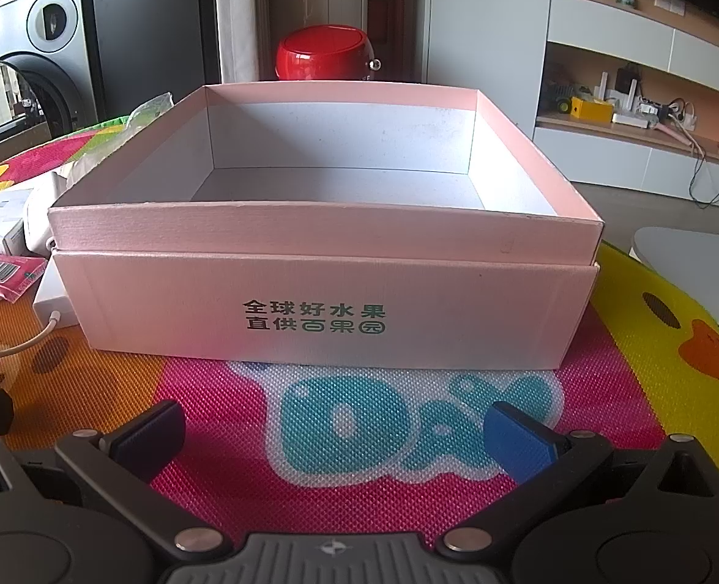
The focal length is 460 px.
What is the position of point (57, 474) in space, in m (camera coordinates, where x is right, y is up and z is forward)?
(-0.058, -0.035, 0.069)

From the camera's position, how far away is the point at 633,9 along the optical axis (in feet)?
4.158

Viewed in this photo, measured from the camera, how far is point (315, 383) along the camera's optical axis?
0.554ft

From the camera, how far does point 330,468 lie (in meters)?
0.141

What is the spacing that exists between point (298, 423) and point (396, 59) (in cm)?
165.4

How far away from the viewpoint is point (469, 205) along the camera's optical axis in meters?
0.287

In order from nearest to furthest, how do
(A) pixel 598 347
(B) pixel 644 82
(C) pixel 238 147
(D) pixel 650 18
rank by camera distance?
(A) pixel 598 347, (C) pixel 238 147, (D) pixel 650 18, (B) pixel 644 82

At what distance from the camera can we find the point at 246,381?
0.168 metres

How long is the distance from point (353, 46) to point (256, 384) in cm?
106.5

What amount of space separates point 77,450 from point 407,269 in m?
0.109

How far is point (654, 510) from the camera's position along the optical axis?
0.056 meters

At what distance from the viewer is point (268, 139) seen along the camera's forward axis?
0.303 m

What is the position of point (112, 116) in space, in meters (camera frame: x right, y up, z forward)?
(-0.703, 0.511, 1.106)

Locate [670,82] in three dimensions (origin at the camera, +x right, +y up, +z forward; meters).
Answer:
(1.495, 0.994, 1.636)

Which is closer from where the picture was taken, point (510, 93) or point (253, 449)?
point (253, 449)

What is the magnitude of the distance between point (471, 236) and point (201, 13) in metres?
1.147

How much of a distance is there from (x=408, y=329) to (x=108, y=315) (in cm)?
11.7

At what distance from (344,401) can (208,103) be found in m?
0.231

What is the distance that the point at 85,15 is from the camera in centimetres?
90.0

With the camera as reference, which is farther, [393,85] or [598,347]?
[393,85]

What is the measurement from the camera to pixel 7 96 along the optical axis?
97.0 centimetres

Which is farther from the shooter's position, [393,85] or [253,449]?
[393,85]

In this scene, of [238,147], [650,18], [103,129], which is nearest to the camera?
[238,147]
